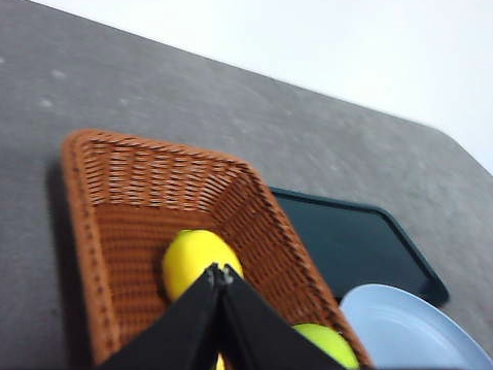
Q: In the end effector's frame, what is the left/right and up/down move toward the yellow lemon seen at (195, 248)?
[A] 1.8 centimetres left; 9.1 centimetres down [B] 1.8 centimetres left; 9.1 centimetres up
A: [A]
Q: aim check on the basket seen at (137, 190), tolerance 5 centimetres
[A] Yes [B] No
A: [B]
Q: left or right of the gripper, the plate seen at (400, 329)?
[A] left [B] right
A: [B]
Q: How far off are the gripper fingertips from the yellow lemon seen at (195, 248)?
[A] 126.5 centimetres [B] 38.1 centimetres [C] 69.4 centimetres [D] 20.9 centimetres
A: [D]
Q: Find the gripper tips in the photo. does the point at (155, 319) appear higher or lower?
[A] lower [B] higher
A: [A]
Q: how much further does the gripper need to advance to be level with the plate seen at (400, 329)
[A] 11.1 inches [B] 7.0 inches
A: [A]
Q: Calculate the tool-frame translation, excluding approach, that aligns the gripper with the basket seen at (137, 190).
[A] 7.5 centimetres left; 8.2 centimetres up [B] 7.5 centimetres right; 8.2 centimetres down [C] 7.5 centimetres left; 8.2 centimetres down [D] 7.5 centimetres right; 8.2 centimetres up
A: [C]
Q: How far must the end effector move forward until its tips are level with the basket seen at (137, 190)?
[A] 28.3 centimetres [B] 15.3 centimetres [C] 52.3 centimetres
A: [A]
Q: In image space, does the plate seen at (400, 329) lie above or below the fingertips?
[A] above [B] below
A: [B]
